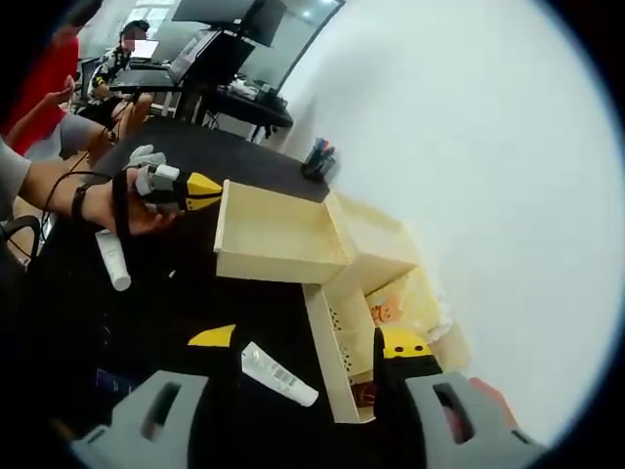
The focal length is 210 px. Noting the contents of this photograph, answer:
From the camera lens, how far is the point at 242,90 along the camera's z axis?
109.2 centimetres

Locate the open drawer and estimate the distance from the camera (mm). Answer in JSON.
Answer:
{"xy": [278, 234], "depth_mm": 268}

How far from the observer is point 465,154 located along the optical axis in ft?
1.06

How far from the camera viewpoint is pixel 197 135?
1.709 feet

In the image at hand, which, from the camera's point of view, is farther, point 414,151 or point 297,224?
point 414,151

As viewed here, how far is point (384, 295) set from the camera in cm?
34.1

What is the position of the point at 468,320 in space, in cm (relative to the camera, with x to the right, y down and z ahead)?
(28.1, 15.4, 26.3)

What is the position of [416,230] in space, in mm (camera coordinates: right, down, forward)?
(233, -9, 413)

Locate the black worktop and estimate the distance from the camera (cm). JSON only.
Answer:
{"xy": [186, 302], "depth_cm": 22.9}

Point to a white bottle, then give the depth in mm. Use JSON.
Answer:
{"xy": [278, 374], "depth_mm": 215}

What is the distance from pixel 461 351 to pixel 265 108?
1.46m

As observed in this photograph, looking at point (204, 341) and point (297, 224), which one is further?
point (297, 224)

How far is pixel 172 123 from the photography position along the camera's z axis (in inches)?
19.42

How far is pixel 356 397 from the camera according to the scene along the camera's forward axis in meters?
0.21

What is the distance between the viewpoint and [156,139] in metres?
0.40

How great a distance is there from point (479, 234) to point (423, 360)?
338 millimetres

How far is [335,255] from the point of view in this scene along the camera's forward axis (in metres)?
0.30

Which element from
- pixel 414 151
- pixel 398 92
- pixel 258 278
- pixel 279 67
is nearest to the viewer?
pixel 258 278

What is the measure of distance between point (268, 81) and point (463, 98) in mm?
2319

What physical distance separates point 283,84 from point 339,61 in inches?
52.19
